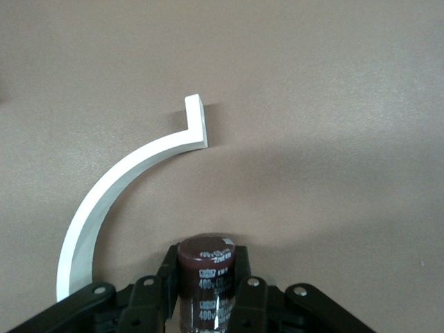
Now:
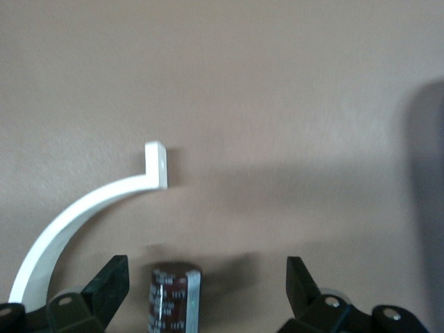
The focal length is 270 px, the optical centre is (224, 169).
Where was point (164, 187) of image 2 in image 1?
[206, 144]
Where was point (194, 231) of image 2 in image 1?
[239, 191]
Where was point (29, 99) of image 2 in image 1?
[55, 64]
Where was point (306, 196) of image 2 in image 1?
[356, 147]
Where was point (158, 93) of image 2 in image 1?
[190, 47]
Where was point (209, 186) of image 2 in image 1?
[252, 143]
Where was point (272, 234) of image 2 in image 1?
[321, 189]
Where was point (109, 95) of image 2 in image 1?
[138, 53]
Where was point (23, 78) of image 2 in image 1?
[47, 42]
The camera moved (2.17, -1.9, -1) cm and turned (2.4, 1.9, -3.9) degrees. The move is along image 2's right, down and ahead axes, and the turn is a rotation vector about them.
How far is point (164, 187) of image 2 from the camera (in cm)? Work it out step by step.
Match in image 1: (206, 144)
Lens distortion: small
With the camera's turn undone = (206, 144) rotated by (-2.4, -1.9, 3.9) degrees = (198, 154)
Parallax in x = 198 - 164 = 34 px
Pixels from centre = 198 - 224 = -26 px
Depth = (focal length * move right - pixels from centre * move ahead) / parallax = (270 * 2.17 - (-26) * (-1)) / 34 = (585.9 - 26) / 34 = 559.9 / 34 = 16.5 cm
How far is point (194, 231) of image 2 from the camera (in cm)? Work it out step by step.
Match in image 1: (239, 191)
Lens distortion: small
With the camera's turn undone = (239, 191) rotated by (-2.4, -1.9, 3.9) degrees = (228, 203)
Parallax in x = 228 - 194 = 34 px
Pixels from centre = 228 - 224 = 4 px
Depth = (focal length * move right - pixels from centre * move ahead) / parallax = (270 * 2.17 - 4 * (-1)) / 34 = (585.9 - (-4)) / 34 = 589.9 / 34 = 17.3 cm
